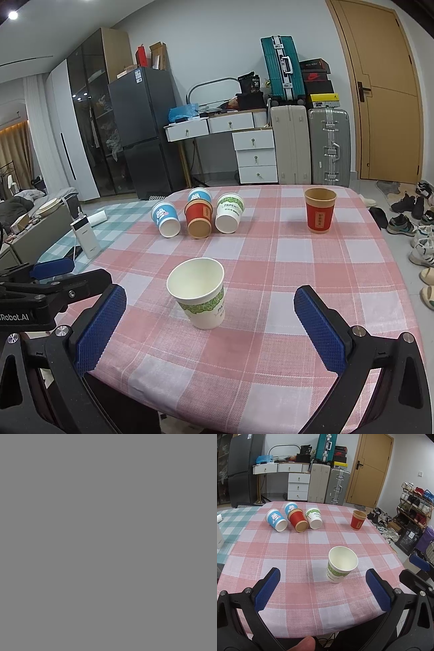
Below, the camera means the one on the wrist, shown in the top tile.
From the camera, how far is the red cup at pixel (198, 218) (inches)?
18.4
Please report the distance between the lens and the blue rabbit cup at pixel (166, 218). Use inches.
19.5
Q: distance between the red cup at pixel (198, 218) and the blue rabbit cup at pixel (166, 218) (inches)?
3.5
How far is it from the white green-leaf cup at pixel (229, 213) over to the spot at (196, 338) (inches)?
11.2
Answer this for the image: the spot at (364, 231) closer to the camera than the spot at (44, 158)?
yep
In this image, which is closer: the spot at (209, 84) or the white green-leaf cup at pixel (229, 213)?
white green-leaf cup at pixel (229, 213)
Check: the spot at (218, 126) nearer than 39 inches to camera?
nope
